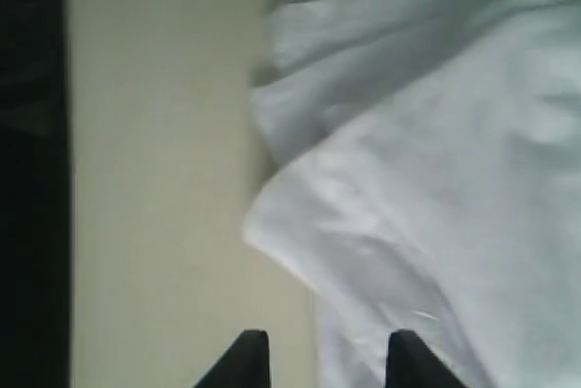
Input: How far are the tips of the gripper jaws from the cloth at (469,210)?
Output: 0.14 m
